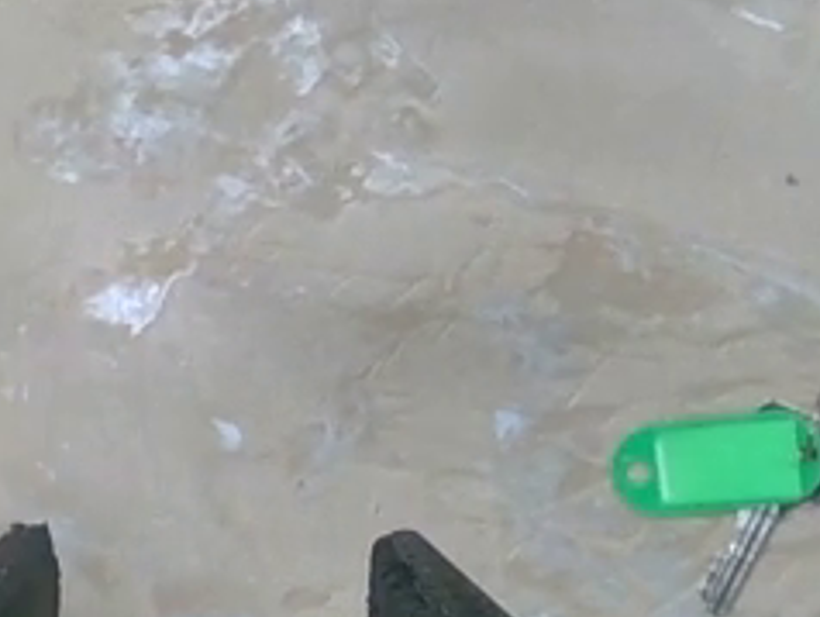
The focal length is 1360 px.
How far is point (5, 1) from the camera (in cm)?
40.2
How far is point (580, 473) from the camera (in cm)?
33.7
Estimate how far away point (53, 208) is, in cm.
39.6
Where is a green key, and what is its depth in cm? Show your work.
Position in the image: (687, 467)
Edges: (719, 417), (729, 513)
Apparent span = √((729 − 719)² + (513 − 417)²) = 97 px
True span ≈ 2.3 cm
Depth = focal length × true span ÷ apparent span = 1360 × 2.3 ÷ 97 = 32.2 cm
